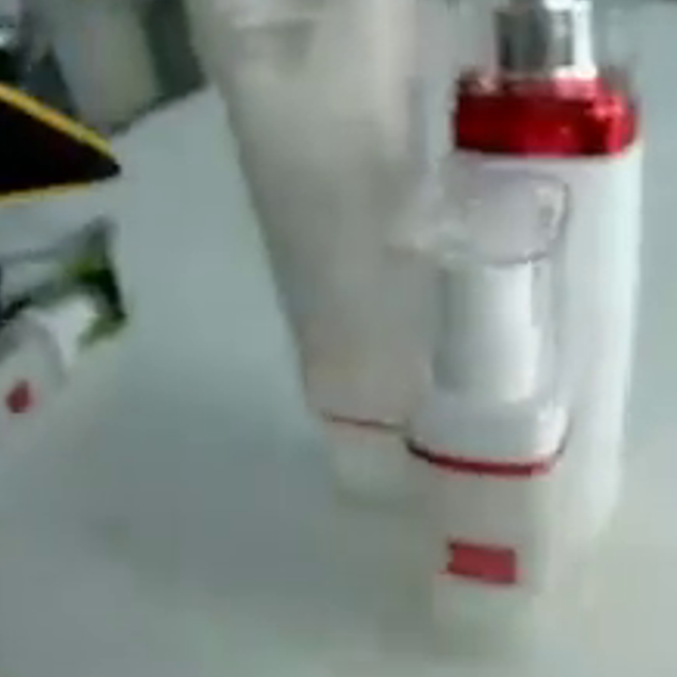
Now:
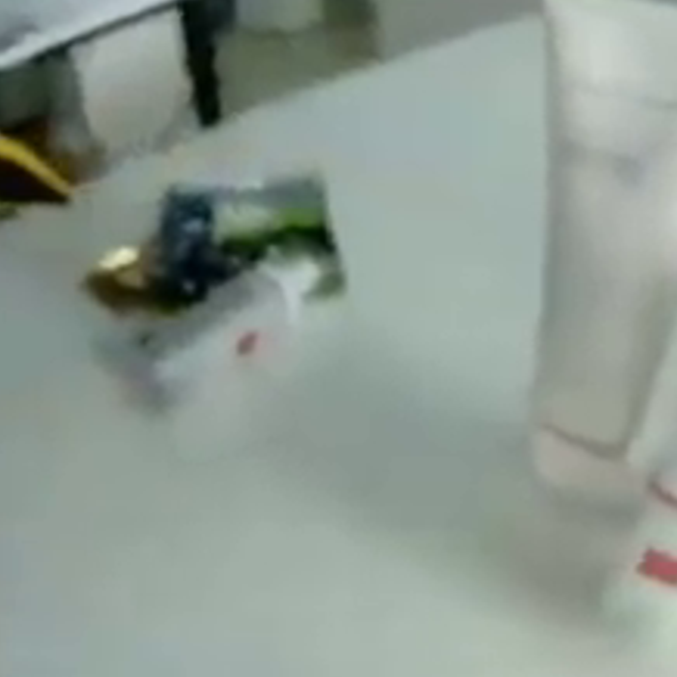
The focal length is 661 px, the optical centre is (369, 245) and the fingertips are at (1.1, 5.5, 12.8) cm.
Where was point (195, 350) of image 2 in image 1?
out of view
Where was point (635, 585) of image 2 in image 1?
[459, 592]
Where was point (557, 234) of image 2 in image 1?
[252, 164]
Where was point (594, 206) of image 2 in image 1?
[274, 102]
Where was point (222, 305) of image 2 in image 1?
out of view
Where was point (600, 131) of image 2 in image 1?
[254, 0]
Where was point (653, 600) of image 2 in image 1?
[495, 608]
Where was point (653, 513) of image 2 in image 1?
[447, 489]
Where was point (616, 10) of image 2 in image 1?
out of view
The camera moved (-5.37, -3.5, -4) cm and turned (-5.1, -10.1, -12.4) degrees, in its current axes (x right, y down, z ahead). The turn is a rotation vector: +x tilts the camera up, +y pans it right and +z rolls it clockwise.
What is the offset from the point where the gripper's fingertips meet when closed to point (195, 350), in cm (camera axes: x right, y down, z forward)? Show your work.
In image 1: out of view, so can't triangulate
Depth ≈ 29.8 cm
Right of the camera ≈ -8.1 cm
Down from the camera ≈ 4.9 cm
Offset = (right, down, depth) − fingertips = (-8.1, 4.9, 29.8) − (1.1, 5.5, 12.8) = (-9.2, -0.6, 17.0) cm
Would the fingertips close on that exact spot? no
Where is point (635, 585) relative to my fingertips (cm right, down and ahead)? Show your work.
In image 1: (459, 592)
Lens distortion: too large to triangulate
Depth ≈ 16.8 cm
Right of the camera ≈ 8.0 cm
Down from the camera ≈ 10.2 cm
Offset = (right, down, depth) − fingertips = (8.0, 10.2, 16.8) − (1.1, 5.5, 12.8) = (6.9, 4.7, 4.0) cm
Would the fingertips close on that exact spot? no
